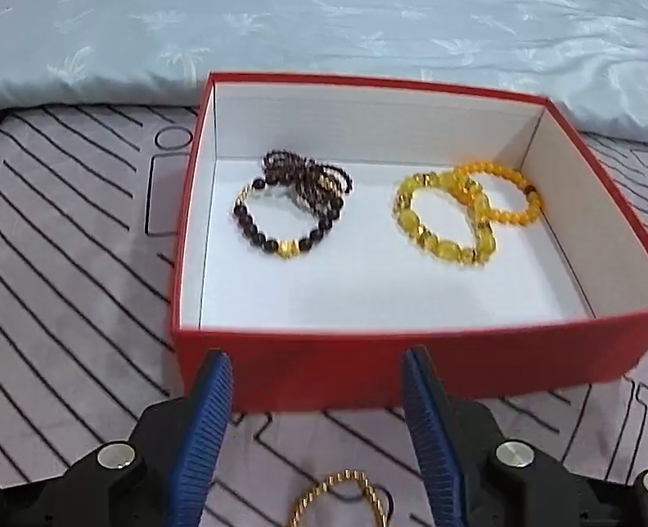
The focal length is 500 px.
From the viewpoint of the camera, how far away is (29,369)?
0.676 feet

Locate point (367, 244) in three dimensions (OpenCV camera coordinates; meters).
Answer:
(0.025, -0.011, 0.287)

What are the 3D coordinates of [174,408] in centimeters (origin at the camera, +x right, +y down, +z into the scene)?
(-3.0, 3.0, 9.6)

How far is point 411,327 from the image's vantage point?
0.830 ft

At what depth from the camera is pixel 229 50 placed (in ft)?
1.157

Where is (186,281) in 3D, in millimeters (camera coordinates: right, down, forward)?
(-53, 7, 189)

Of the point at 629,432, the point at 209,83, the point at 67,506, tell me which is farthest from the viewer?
the point at 209,83

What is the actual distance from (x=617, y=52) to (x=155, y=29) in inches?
20.53

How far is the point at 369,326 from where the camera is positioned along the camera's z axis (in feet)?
0.822

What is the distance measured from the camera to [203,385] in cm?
10.4

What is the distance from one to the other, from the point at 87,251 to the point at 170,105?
0.465ft

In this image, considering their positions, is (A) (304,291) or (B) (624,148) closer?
(A) (304,291)

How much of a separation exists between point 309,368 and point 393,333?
0.035 m

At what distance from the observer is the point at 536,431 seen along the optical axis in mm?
219

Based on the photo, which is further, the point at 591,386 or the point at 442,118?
the point at 442,118

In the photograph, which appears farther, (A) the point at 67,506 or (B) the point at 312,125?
(B) the point at 312,125

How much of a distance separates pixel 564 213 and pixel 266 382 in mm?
225

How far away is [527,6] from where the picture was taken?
0.548 metres

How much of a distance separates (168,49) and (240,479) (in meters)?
0.305

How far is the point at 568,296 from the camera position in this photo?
0.910 ft

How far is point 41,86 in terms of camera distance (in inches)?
12.32

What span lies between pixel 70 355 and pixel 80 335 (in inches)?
0.49

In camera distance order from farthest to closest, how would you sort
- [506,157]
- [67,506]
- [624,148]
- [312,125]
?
[624,148] → [506,157] → [312,125] → [67,506]
